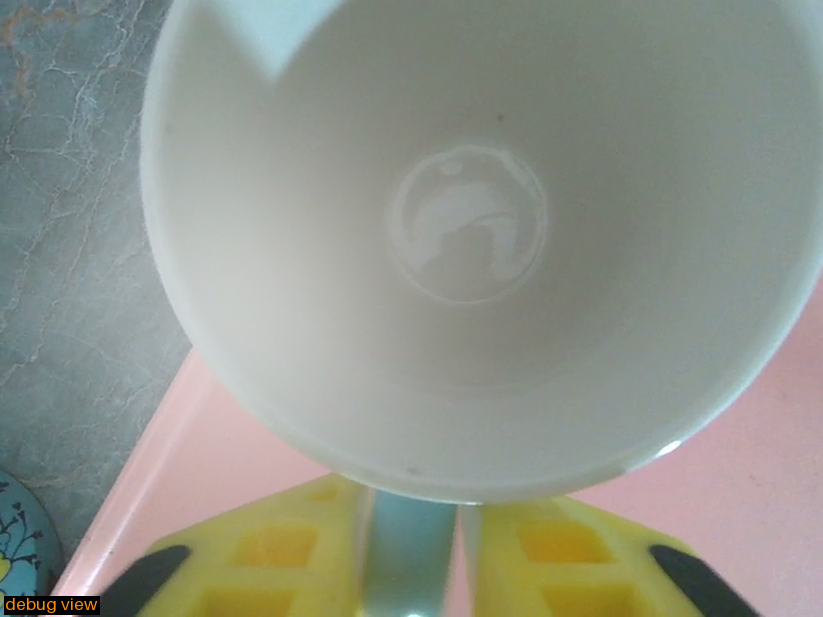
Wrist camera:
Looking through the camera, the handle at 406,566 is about 8 centimeters away.
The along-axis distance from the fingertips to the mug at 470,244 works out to 6 centimeters.
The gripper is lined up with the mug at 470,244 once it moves 1 centimeter to the right and 3 centimeters up.
